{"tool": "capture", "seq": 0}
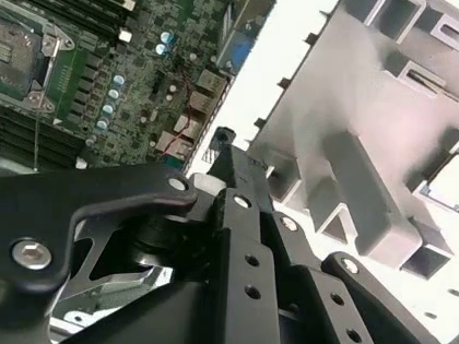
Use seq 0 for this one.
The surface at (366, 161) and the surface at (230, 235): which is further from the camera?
the surface at (366, 161)

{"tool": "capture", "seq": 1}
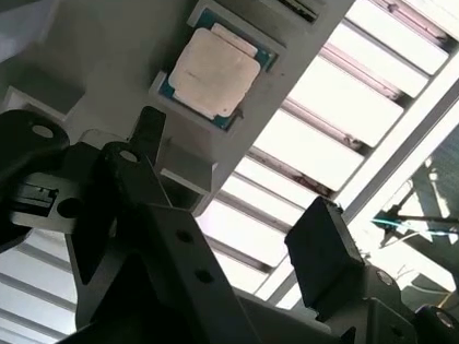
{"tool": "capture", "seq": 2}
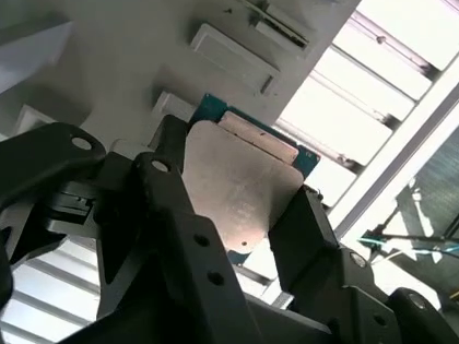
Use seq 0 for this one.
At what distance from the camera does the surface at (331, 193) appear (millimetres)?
about 380 millimetres

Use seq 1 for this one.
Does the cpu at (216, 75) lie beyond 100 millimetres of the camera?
yes

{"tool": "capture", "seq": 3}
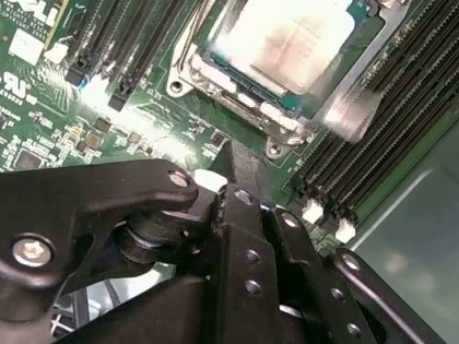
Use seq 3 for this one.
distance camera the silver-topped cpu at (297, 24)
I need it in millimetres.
about 185 millimetres

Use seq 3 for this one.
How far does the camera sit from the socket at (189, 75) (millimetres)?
about 196 millimetres

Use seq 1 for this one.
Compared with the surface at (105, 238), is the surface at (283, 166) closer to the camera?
no

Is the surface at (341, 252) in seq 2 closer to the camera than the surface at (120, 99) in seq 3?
yes

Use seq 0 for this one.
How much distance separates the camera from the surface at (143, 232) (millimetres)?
about 109 millimetres

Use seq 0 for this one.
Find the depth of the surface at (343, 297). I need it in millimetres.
about 99 millimetres

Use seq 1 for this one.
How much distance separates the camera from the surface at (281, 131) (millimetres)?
about 290 millimetres

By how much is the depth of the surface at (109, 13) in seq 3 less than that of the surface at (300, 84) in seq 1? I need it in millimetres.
89 millimetres

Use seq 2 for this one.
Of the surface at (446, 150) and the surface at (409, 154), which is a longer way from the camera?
the surface at (446, 150)

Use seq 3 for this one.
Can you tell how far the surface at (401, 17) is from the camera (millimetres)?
about 192 millimetres

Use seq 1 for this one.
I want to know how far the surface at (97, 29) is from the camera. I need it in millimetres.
about 252 millimetres

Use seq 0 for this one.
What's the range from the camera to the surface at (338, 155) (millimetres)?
about 370 millimetres

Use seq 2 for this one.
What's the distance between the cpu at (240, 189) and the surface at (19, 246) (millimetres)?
about 73 millimetres

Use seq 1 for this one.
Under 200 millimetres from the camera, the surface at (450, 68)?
no

